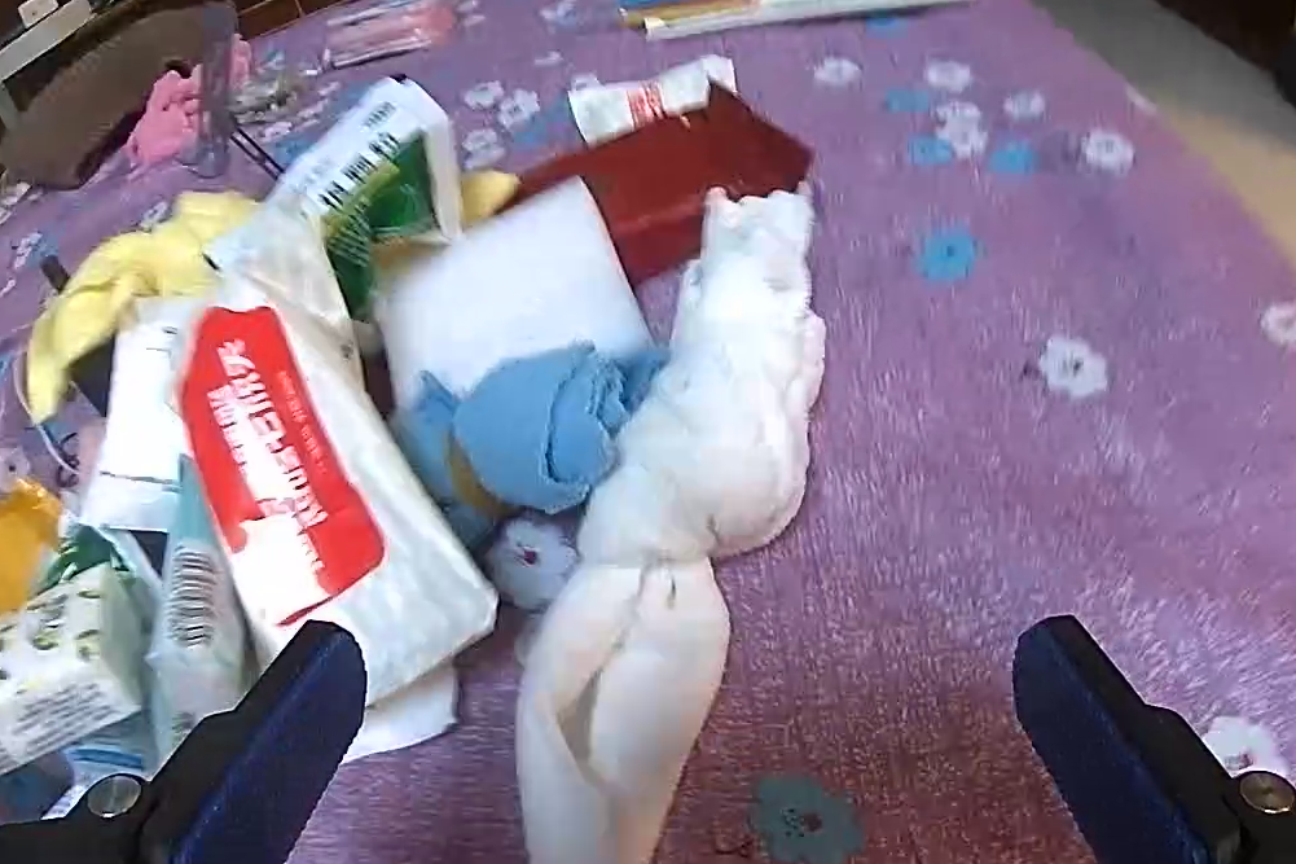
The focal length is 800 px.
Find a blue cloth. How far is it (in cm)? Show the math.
Pixel: (539, 425)
Edges: (522, 358), (553, 513)
Apparent size = sqrt((553 - 522)**2 + (513 - 358)**2) = 158 px
Physical size ~ 3.8 cm
Distance from the camera = focal length * physical size / apparent size = 800 * 3.8 / 158 = 19.2 cm
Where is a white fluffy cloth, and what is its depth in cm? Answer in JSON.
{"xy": [625, 658], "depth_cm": 15.8}
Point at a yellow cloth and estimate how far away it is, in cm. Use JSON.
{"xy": [158, 262], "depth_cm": 21.4}
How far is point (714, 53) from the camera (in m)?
0.40
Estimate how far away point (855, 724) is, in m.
0.15
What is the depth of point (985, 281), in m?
0.24
